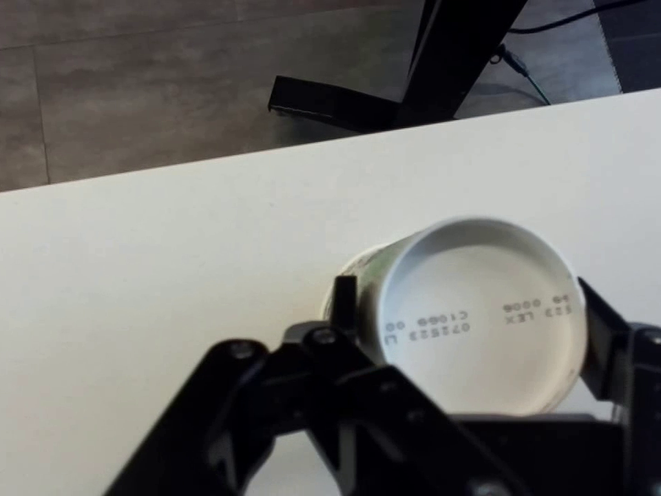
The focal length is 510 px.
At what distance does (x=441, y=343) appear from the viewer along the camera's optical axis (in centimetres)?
14.9

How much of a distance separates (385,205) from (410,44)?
3.638 feet

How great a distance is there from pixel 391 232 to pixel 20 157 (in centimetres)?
116.2

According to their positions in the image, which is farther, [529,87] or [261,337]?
[529,87]

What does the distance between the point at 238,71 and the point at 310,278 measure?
107.3 cm

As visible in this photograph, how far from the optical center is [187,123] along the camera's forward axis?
1183 millimetres

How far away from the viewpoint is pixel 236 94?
3.943 feet

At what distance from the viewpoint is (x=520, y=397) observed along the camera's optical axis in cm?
14.4

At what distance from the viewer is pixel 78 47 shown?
48.09 inches

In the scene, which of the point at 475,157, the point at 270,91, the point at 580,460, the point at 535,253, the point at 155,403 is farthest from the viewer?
the point at 270,91

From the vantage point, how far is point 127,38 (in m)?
1.227

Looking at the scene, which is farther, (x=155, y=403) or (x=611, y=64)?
(x=611, y=64)

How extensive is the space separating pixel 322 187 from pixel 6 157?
3.777ft

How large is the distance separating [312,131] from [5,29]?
0.756 meters

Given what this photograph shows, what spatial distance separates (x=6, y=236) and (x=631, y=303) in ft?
1.045

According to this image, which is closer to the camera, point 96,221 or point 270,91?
point 96,221

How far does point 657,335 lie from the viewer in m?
0.118

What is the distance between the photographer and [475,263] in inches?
5.97

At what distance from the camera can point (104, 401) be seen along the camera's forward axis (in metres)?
0.242

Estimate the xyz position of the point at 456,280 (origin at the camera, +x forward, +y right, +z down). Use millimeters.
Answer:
(151, 38, 10)

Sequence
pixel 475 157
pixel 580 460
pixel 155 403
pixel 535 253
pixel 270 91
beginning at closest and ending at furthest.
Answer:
pixel 580 460
pixel 535 253
pixel 155 403
pixel 475 157
pixel 270 91

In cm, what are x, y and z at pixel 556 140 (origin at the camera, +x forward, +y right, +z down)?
(27.6, 12.7, -6.0)

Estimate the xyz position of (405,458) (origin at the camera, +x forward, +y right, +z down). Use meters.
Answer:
(0.077, 0.012, 0.033)
